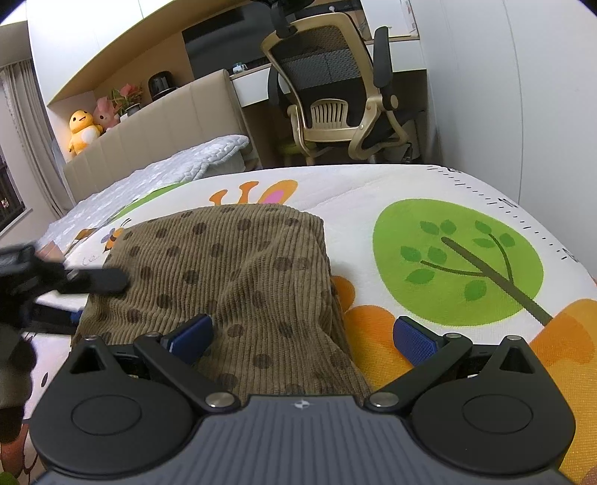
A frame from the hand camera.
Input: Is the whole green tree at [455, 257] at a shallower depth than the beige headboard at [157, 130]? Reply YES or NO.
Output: YES
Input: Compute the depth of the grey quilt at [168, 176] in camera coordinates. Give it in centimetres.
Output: 78.0
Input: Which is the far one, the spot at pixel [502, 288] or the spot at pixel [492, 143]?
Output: spot at pixel [492, 143]
